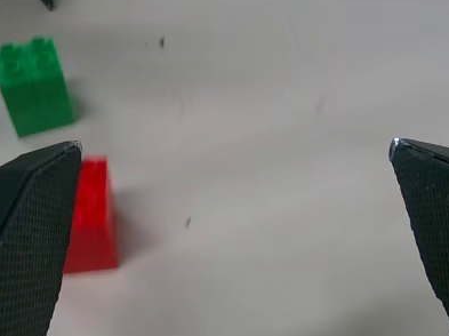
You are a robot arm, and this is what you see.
Suppose two grippers wait at opposite side edges of the image. Which one, left or right, has the shorter reach to the red cube at column 91, row 249? Answer: left
If y counts upward from the bottom of the image, does min(y of the red cube at column 91, row 249, y of the green cube at column 31, row 80) equal the y of the red cube at column 91, row 249? Answer: yes
Assuming x increases rightward, does the red cube at column 91, row 249 have a smaller x-coordinate than the image's centre pixel? Answer: yes
